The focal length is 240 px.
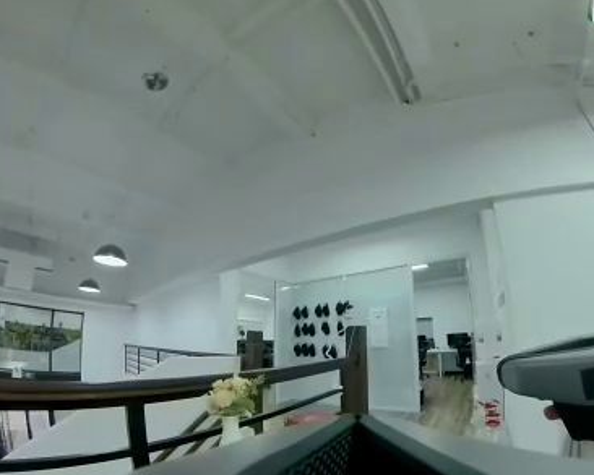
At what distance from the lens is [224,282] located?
3.81 m

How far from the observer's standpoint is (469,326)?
403.3 cm

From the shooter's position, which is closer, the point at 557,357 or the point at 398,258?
the point at 557,357

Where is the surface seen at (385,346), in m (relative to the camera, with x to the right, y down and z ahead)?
(1.373, 1.697, 3.415)

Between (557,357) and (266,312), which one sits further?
(266,312)

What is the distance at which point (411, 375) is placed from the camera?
2992 mm

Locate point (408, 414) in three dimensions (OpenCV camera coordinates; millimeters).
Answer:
(1563, 2559, 2697)

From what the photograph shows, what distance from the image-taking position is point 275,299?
482.4 centimetres

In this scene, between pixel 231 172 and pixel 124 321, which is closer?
pixel 231 172

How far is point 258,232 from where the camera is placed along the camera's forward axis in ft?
9.89

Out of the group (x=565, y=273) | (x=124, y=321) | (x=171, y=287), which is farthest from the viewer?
(x=124, y=321)

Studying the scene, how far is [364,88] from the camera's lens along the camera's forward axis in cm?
246.3

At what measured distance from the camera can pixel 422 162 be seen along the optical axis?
1948 mm

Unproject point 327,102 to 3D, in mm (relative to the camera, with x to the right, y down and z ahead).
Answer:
(288, -1552, 2768)

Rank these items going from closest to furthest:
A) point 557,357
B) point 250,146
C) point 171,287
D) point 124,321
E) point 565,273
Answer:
point 557,357 < point 565,273 < point 250,146 < point 171,287 < point 124,321

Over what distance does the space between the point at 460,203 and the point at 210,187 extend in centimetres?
362.9

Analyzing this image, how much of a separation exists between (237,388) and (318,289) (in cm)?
408.4

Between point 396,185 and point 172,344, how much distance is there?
4.57 meters

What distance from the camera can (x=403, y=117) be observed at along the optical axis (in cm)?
227.8

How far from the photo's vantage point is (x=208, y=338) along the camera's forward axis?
3.60 m

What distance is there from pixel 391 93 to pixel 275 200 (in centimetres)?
169.2

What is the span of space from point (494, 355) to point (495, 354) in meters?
0.03

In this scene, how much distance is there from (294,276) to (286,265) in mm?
299
